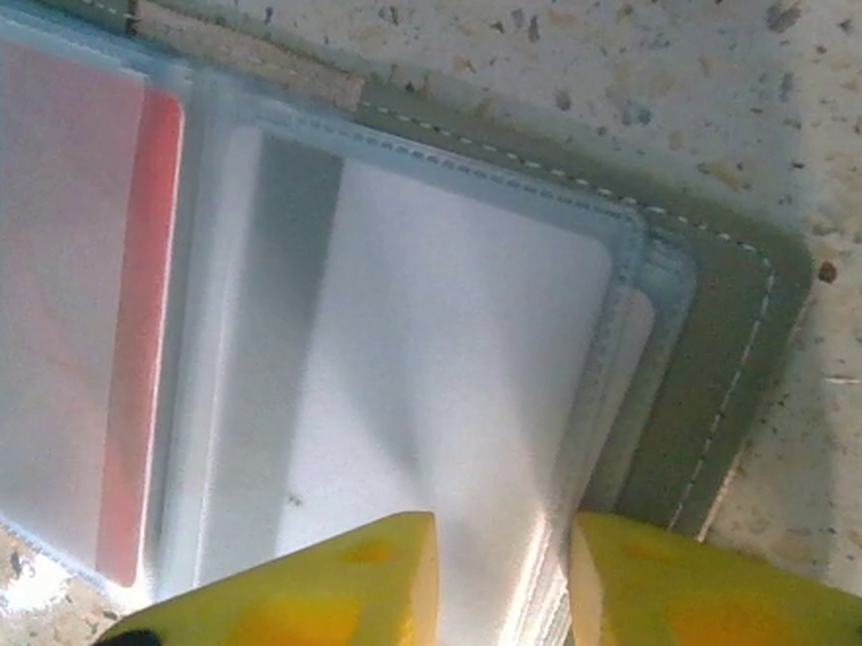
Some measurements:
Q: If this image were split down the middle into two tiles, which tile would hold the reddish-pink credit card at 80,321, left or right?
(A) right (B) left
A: B
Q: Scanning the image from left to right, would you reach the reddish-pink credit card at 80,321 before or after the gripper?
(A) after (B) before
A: B
